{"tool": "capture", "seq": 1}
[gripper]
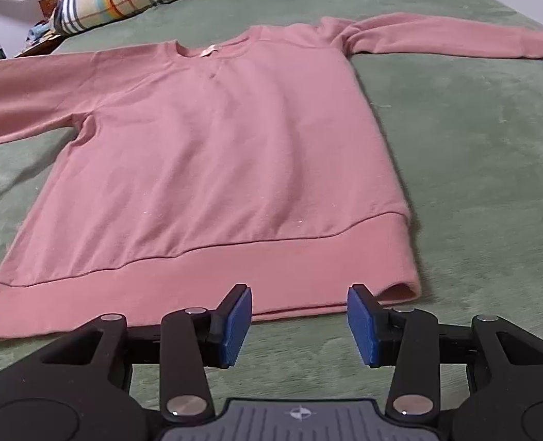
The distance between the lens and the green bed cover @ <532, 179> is 0.280 metres.
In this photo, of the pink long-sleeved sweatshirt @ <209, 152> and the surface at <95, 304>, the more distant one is the pink long-sleeved sweatshirt @ <209, 152>.
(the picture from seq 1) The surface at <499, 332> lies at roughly 0.077 metres from the camera.
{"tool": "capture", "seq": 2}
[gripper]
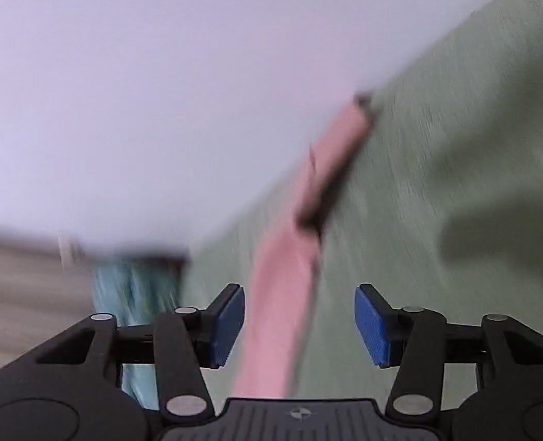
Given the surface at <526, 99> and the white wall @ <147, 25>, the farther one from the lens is the white wall @ <147, 25>.
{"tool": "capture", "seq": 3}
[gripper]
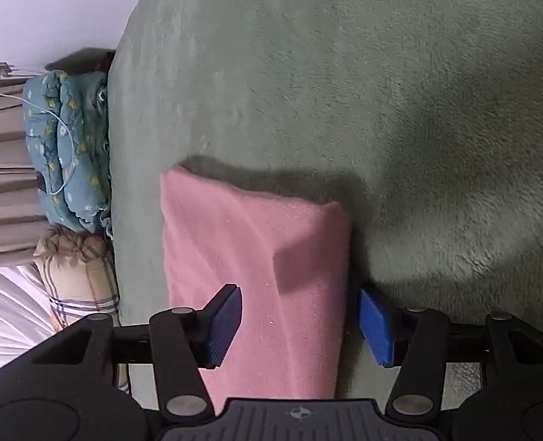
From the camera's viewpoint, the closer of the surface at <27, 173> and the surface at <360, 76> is the surface at <360, 76>.
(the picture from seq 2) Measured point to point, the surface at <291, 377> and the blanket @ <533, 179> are 0.308 metres apart.
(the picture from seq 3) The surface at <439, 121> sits 0.115 metres from the camera.
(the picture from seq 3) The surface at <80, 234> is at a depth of 1.404 metres.
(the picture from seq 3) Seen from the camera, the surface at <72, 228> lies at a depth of 1.384 metres.
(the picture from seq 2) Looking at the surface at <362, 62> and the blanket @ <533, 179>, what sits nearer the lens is the blanket @ <533, 179>.
